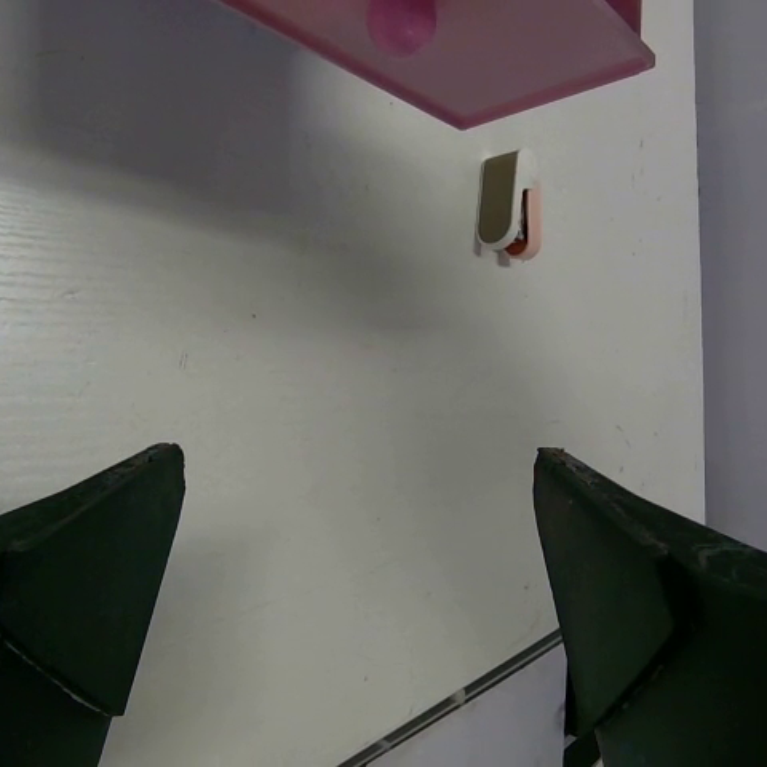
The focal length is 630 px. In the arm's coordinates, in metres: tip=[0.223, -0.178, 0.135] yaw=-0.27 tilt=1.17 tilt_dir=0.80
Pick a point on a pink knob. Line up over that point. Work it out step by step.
Pink knob: at (401, 24)
Where the gripper would land: (116, 446)
Gap right in the image ≈ 0.017 m
Gap up in the image ≈ 0.116 m
Image right, in the arm's axes = (cos(yaw), sin(yaw)) = (cos(-0.27), sin(-0.27)) = (0.964, -0.267)
Image up, in the arm's axes = (-sin(yaw), cos(yaw)) = (0.267, 0.964)
Move = gap right * image right + gap up * image up = 0.017 * (0.964, -0.267) + 0.116 * (0.267, 0.964) = (0.047, 0.107) m
Target = tip + move = (0.223, -0.178) + (0.047, 0.107) = (0.270, -0.071) m
Length of the move = sqrt(0.047^2 + 0.107^2) = 0.117 m
Lined up to begin with (within 0.02 m)? 0.117 >= 0.02, so no
